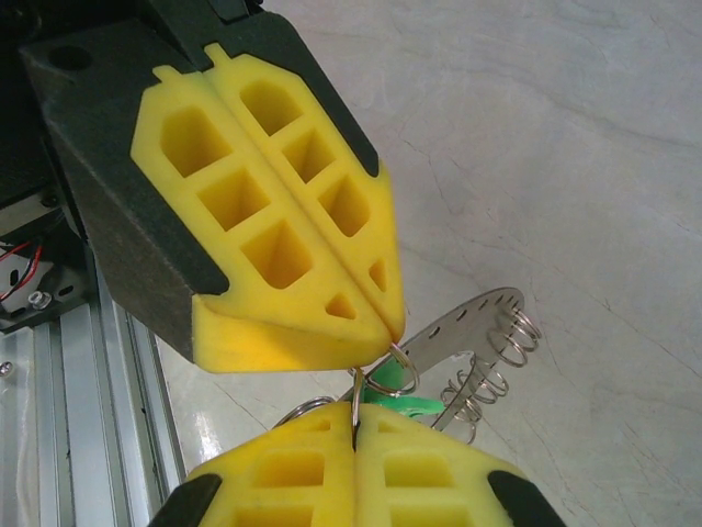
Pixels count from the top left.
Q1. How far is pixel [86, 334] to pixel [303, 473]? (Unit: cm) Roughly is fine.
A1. Approximately 28 centimetres.

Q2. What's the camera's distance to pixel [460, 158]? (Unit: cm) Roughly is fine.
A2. Somewhere near 33 centimetres.

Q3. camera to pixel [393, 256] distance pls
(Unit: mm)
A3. Maybe 89 millimetres.

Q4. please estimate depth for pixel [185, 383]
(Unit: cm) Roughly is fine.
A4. 26 centimetres from the camera.

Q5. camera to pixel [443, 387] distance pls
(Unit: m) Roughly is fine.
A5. I'd estimate 0.24 metres.

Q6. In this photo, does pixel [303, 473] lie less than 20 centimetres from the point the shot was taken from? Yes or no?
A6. yes

